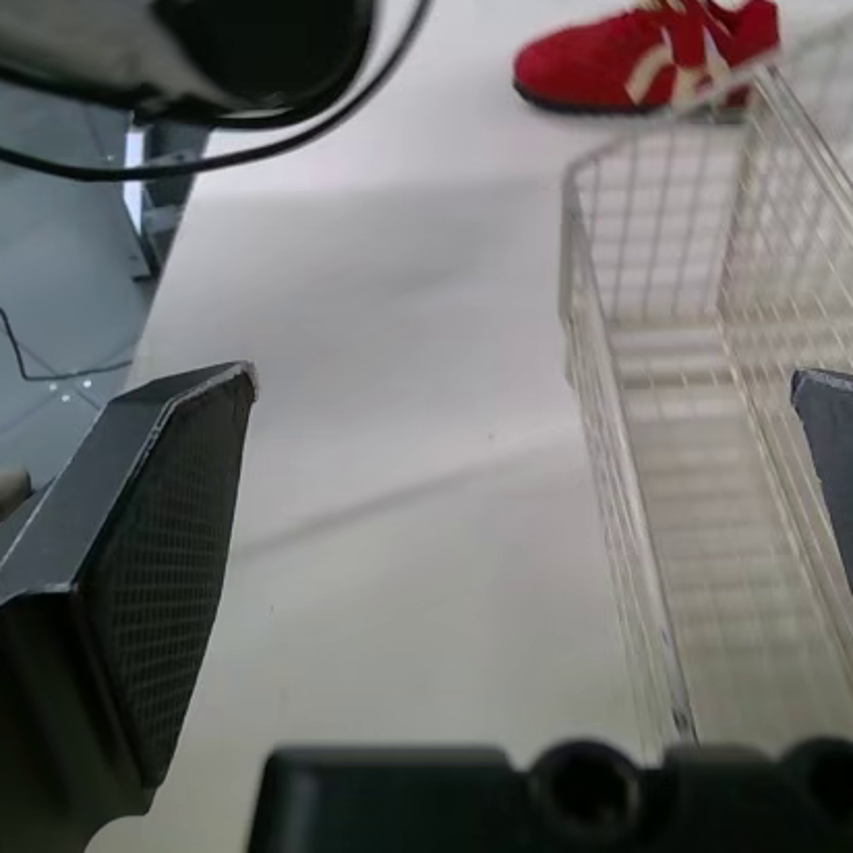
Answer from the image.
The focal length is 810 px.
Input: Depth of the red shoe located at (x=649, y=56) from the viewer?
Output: Around 47.8 cm
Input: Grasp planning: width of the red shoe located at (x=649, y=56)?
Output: Around 6.2 cm
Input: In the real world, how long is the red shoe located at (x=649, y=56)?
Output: Around 15.8 cm
